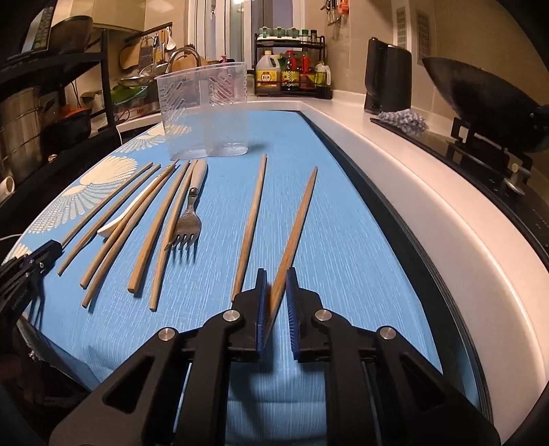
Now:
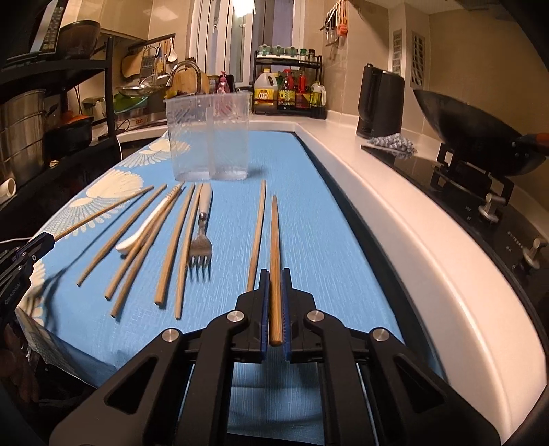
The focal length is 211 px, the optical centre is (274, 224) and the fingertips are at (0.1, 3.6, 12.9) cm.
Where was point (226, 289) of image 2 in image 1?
[213, 273]
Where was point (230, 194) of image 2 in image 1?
[227, 169]
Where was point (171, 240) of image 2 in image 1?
[155, 219]
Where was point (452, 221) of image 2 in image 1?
[477, 192]
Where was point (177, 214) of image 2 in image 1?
[166, 192]
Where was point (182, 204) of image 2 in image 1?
[173, 182]
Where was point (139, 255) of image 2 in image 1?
[120, 238]
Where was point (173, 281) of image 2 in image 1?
[153, 265]
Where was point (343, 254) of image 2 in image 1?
[357, 230]
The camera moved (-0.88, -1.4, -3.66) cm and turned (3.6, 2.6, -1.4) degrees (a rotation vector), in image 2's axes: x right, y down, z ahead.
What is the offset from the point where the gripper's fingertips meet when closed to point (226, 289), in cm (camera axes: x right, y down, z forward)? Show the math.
In image 1: (213, 273)
Lens distortion: small
Corrected for the turn = (213, 273) rotated by (-3.6, -2.6, 1.4) degrees = (200, 286)
Parallax in x = 200 − 226 = -26 px
Pixels from centre = 200 − 274 = -74 px
Depth = (focal length × move right − pixels from centre × move ahead) / parallax = (211 × (-0.88) − (-74) × (-3.66)) / (-26) = (-185.68 − 270.84) / (-26) = -456.52 / (-26) = 17.6 cm
Right of the camera ≈ -4.2 cm
Down from the camera ≈ 5.6 cm
Offset = (right, down, depth) − fingertips = (-4.2, 5.6, 17.6) − (0.1, 3.6, 12.9) = (-4.3, 2.0, 4.7) cm
Between the fingers? no
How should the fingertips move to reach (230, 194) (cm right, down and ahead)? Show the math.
In image 1: (227, 169)
Lens distortion: too large to triangulate
Estimated depth ≈ 32.1 cm
Right of the camera ≈ -6.8 cm
Down from the camera ≈ -4.7 cm
Offset = (right, down, depth) − fingertips = (-6.8, -4.7, 32.1) − (0.1, 3.6, 12.9) = (-6.9, -8.3, 19.2) cm
Between the fingers? no
